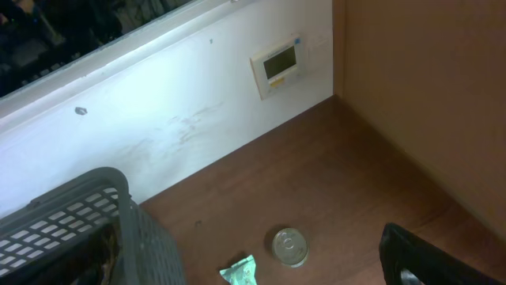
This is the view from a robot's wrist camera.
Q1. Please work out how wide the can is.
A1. Around 0.08 m

